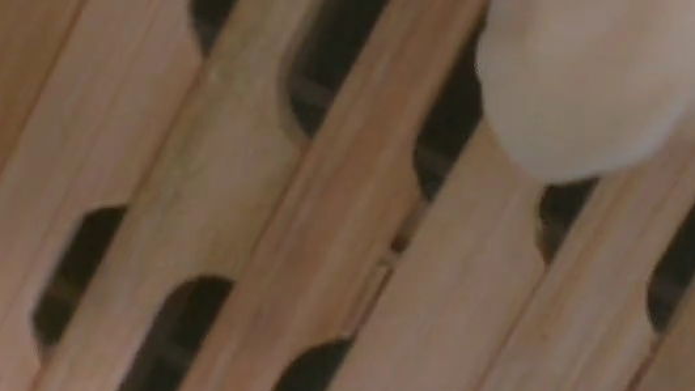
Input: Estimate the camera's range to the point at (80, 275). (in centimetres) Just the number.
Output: 13.3
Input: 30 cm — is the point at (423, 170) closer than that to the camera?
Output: yes
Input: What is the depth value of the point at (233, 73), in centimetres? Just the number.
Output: 12.8
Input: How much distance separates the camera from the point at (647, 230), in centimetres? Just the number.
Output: 12.4
